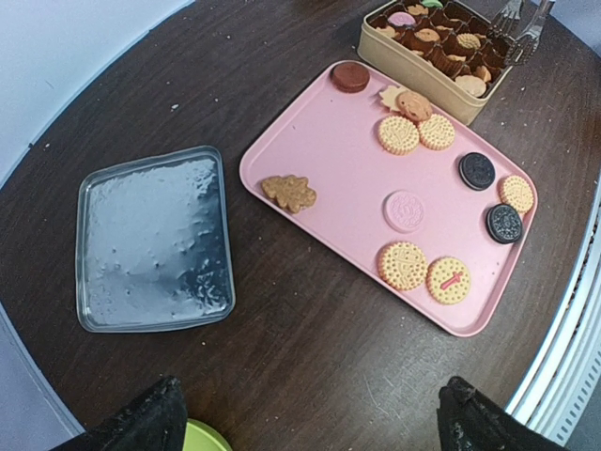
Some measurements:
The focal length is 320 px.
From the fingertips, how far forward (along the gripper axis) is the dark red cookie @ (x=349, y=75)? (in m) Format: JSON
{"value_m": 0.33}
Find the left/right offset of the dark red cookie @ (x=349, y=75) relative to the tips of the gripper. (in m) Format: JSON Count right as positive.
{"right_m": 0.04}
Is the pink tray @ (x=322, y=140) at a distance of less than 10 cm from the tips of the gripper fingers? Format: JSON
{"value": false}
